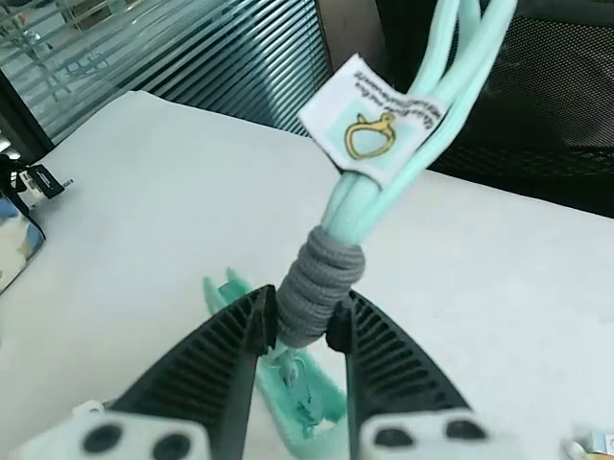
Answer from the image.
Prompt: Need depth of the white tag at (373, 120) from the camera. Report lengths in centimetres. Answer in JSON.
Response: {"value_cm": 11.7}

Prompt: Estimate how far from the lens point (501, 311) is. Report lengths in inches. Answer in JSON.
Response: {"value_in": 17.2}

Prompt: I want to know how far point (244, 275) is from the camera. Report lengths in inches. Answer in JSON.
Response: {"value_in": 18.8}

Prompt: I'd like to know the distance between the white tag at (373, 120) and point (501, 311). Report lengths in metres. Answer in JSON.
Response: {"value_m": 0.379}

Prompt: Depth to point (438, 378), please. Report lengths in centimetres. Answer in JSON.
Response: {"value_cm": 9.4}

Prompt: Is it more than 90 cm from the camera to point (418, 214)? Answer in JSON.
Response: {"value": false}

